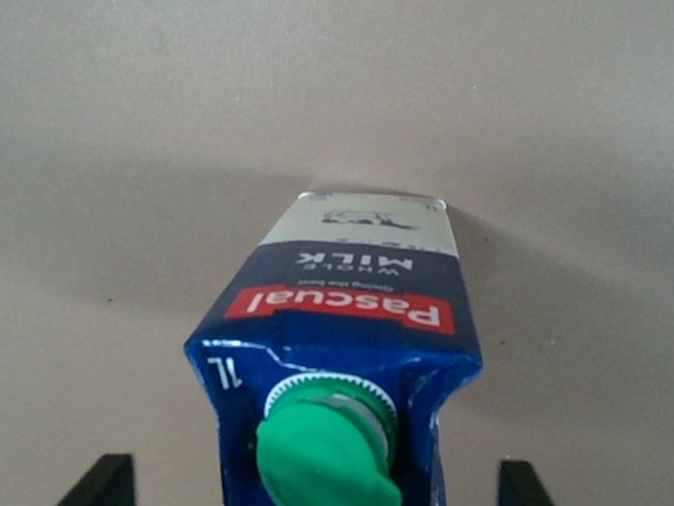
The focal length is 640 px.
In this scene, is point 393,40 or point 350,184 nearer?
point 393,40

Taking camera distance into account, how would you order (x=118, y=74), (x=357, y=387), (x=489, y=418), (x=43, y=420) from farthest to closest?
1. (x=43, y=420)
2. (x=489, y=418)
3. (x=118, y=74)
4. (x=357, y=387)

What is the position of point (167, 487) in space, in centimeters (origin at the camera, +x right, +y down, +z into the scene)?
(-10.1, 13.9, 37.9)

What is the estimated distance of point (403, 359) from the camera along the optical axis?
0.448 ft

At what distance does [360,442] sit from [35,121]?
0.277 m

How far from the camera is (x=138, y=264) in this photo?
0.343 metres

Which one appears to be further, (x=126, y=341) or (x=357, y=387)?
(x=126, y=341)

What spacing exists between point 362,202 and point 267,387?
166 mm

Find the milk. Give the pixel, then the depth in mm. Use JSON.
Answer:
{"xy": [339, 397], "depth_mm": 132}

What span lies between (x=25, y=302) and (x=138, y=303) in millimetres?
65

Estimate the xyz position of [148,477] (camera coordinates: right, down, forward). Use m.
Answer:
(-0.112, 0.133, 0.378)

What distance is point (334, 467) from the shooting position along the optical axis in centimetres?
12.8

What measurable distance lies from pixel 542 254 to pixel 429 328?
19.1 centimetres

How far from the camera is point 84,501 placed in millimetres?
127

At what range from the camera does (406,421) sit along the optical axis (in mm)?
139

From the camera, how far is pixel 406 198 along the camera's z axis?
310 millimetres

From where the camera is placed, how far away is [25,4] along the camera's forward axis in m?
0.312

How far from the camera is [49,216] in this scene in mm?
340
